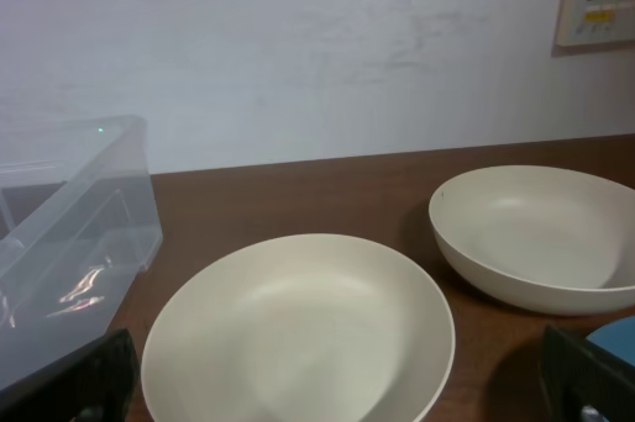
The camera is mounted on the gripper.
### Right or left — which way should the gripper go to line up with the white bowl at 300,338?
left

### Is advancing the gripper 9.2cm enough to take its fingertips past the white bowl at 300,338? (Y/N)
N

